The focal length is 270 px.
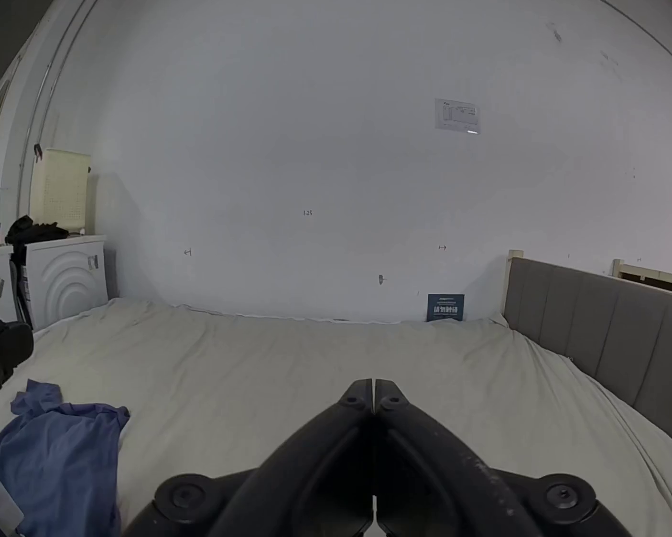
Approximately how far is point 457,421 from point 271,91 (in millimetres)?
1475

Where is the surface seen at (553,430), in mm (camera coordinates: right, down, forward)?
(417, 334, 356)

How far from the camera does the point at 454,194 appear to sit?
1.11 meters

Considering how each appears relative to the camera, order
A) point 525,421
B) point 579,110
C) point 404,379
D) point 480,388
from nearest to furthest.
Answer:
point 525,421
point 480,388
point 404,379
point 579,110

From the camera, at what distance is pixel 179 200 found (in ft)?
4.13

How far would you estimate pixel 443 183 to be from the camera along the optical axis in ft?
3.65

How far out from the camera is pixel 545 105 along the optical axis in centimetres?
97.1

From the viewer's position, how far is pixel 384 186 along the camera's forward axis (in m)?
1.14

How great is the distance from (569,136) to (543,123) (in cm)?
19.2

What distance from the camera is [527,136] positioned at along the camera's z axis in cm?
101.8

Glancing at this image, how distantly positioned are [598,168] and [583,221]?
0.36 meters

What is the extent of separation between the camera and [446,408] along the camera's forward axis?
1.685 ft

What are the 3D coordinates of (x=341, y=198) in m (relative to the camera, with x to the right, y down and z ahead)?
(0.020, -0.305, 1.171)

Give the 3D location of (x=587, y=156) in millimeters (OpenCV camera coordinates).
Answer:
(1368, -638, 970)

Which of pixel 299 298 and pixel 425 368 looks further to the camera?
pixel 299 298

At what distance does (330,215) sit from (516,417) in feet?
3.34

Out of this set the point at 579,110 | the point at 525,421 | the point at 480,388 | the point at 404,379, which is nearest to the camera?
the point at 525,421

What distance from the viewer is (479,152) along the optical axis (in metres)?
1.07

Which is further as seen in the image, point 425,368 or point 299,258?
point 299,258

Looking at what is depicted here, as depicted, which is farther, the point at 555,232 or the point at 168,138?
the point at 168,138

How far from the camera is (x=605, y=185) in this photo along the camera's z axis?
3.183 ft

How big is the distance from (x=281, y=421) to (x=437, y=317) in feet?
3.00

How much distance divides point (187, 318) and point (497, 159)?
1.57 metres
